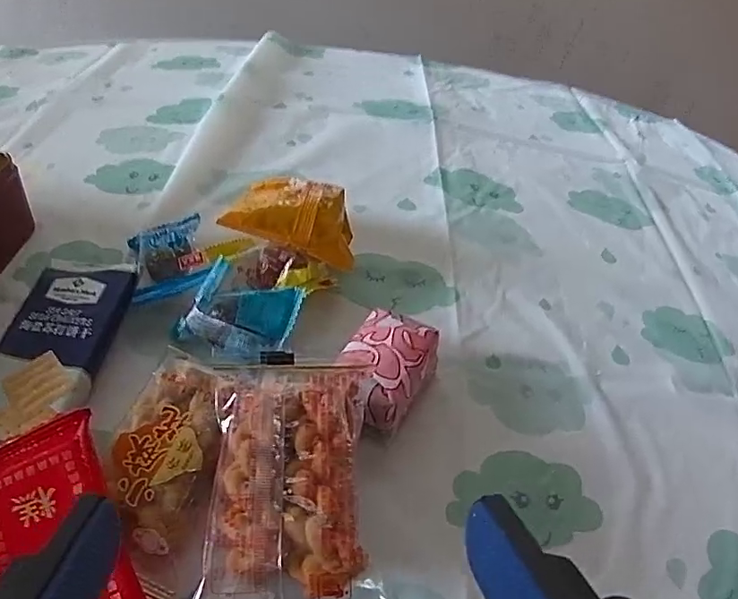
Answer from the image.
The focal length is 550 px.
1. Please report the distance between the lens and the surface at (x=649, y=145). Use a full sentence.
The camera sees the surface at (x=649, y=145) at a depth of 483 mm.
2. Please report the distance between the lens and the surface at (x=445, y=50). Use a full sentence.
The camera sees the surface at (x=445, y=50) at a depth of 1116 mm.
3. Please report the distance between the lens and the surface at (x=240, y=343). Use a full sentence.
The camera sees the surface at (x=240, y=343) at a depth of 223 mm.
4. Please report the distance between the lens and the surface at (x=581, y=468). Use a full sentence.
The camera sees the surface at (x=581, y=468) at a depth of 220 mm.
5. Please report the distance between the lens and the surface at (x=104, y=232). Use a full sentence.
The camera sees the surface at (x=104, y=232) at a depth of 290 mm.
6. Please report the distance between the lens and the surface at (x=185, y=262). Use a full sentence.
The camera sees the surface at (x=185, y=262) at a depth of 250 mm.
